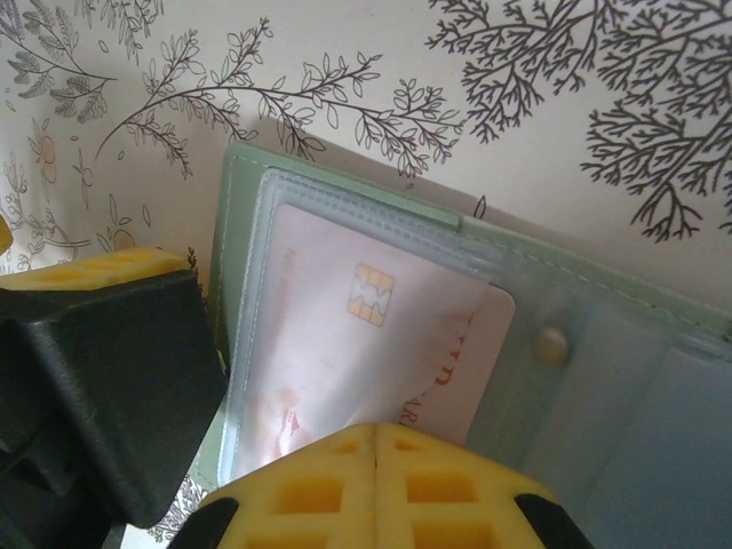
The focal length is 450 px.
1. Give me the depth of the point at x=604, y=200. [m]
approximately 0.07 metres
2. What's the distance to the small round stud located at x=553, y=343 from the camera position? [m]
approximately 0.08 metres
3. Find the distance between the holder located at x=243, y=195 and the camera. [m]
approximately 0.11 metres
